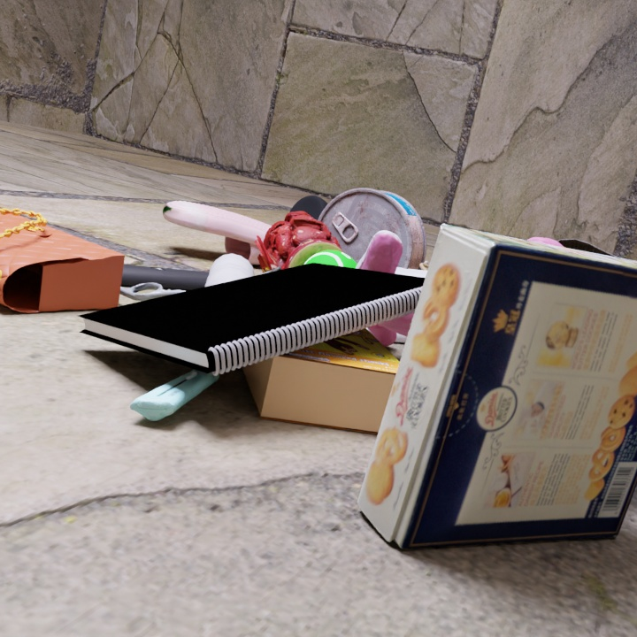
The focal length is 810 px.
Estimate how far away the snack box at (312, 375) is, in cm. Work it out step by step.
Edges: (243, 369), (390, 390)
Actual size ≈ 10.0 cm
Size in the image = √((390 - 243)² + (390 - 369)²) = 148 px
Distance from the camera = focal length × actual size / size in the image = 810 × 10.0 / 148 = 54.7 cm
